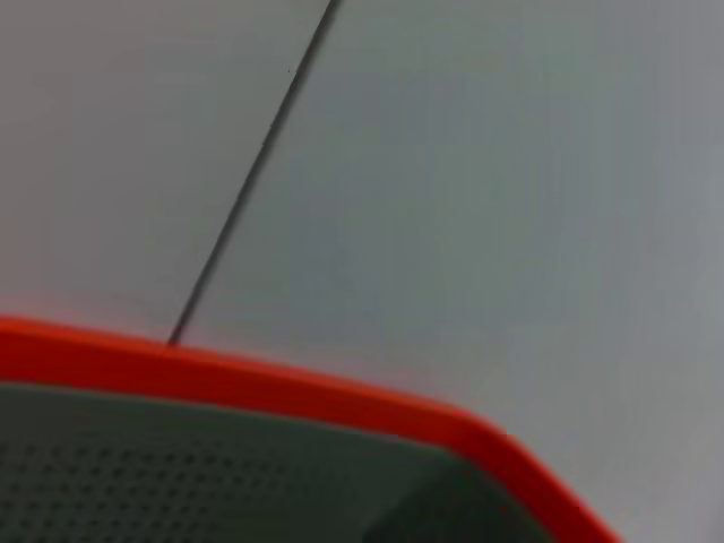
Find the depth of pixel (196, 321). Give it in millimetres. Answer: about 302 mm
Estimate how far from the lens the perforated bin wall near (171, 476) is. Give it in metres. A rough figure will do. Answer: about 0.33 m
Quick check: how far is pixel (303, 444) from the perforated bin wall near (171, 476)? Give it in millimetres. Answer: about 67 mm
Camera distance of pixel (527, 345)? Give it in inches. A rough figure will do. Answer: about 17 in
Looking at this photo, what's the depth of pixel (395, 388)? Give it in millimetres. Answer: about 382 mm
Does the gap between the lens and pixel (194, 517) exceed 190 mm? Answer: yes
